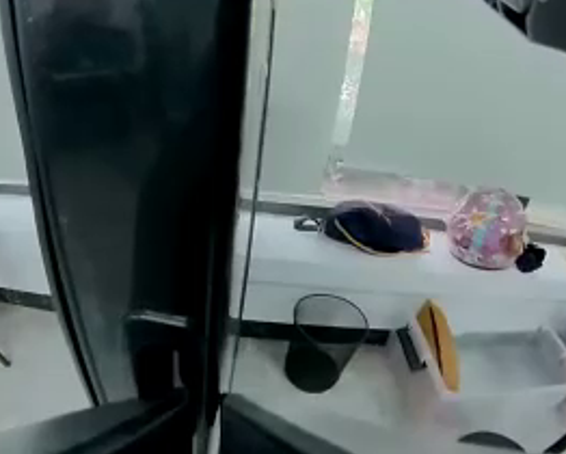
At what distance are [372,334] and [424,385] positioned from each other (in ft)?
0.997

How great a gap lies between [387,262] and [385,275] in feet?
0.165

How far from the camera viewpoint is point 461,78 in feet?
3.150

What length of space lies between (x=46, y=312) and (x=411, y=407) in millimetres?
1305

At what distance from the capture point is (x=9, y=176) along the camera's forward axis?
0.967 m

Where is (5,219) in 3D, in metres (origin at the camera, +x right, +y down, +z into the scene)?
(-0.970, -0.037, 0.888)

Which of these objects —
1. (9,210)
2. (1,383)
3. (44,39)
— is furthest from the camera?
(9,210)

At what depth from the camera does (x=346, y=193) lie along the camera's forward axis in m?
1.127

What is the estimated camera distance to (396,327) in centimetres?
111.3

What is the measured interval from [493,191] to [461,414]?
70.3cm

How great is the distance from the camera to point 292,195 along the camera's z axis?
3.653 feet

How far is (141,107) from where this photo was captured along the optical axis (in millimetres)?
69

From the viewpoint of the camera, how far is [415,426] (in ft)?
2.915

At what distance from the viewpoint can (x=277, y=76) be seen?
3.002 feet

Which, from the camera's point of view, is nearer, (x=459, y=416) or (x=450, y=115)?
(x=459, y=416)

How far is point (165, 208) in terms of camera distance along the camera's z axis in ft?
0.260

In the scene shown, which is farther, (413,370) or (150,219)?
(413,370)

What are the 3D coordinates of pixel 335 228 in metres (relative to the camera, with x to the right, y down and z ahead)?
(0.167, 0.003, 1.042)

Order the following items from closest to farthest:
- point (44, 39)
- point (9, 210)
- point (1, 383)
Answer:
point (44, 39)
point (1, 383)
point (9, 210)

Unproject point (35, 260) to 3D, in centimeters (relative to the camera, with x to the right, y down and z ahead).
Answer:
(-83.2, 11.1, 89.8)

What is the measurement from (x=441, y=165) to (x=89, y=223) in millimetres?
1202

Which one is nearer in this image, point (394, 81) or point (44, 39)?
point (44, 39)

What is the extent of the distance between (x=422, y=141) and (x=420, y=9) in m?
0.399
